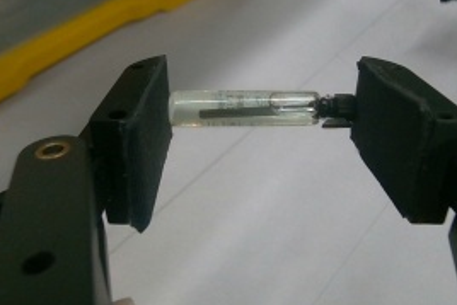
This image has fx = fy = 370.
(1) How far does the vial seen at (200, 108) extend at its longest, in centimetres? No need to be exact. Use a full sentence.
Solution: End to end, the vial seen at (200, 108) spans about 5 centimetres.
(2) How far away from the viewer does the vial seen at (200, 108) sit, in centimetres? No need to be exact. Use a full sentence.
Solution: Looking through the camera, the vial seen at (200, 108) is about 9 centimetres away.
